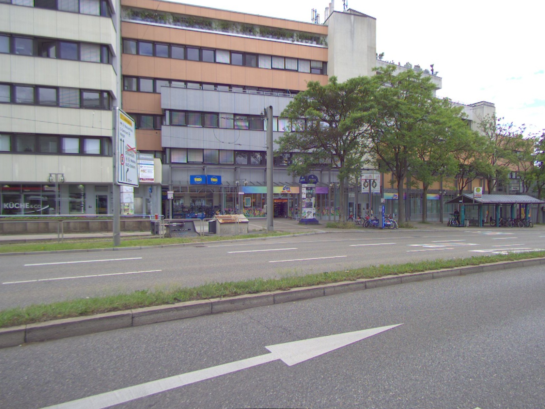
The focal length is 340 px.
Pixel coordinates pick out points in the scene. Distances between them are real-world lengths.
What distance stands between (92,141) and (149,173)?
5.53m

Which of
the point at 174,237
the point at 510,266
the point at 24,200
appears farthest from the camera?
the point at 24,200

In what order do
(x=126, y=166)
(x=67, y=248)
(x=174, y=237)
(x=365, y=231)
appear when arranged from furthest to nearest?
1. (x=365, y=231)
2. (x=174, y=237)
3. (x=126, y=166)
4. (x=67, y=248)

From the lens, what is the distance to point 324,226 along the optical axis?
991 inches

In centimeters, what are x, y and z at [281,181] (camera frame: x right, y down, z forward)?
(102, -240, 3688)

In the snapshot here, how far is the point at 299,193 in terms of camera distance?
118ft

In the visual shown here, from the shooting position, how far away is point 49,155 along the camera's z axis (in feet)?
90.6

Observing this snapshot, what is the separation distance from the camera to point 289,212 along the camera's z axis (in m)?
38.3

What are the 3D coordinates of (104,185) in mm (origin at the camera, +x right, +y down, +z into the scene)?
(-15880, -1689, 31838)

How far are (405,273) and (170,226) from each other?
14.1 metres

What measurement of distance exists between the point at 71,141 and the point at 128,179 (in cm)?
1821

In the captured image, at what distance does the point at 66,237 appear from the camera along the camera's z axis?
659 inches

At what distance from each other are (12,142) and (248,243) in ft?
79.2

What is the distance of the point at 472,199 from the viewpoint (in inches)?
1545

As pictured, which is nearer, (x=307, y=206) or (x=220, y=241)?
(x=220, y=241)

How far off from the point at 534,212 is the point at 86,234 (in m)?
61.4

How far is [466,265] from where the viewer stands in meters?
7.86

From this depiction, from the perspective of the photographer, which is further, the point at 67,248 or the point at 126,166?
the point at 126,166

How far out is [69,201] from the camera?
3172 cm

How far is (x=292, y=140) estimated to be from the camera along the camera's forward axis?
2668 centimetres

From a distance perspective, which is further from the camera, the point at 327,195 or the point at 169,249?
the point at 327,195

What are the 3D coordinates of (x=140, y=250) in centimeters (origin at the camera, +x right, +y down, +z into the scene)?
(-508, 170, 1297)

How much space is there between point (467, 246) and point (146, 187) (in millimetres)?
22091
